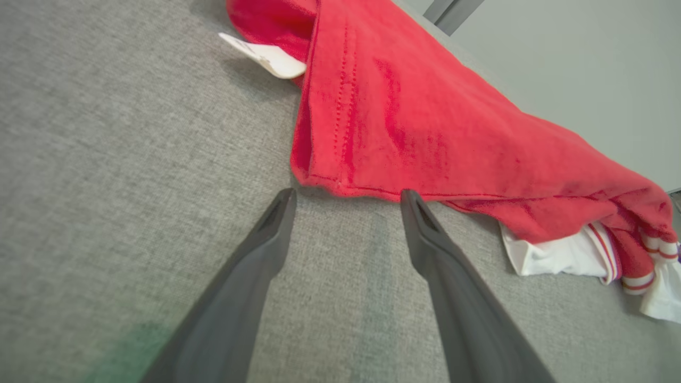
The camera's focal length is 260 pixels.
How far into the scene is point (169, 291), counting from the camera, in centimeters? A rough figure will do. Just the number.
7

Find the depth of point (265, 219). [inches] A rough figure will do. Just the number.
3

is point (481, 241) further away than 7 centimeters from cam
yes

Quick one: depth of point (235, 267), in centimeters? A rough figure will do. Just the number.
7

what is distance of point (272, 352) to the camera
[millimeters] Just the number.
80

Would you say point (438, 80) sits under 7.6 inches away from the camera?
yes

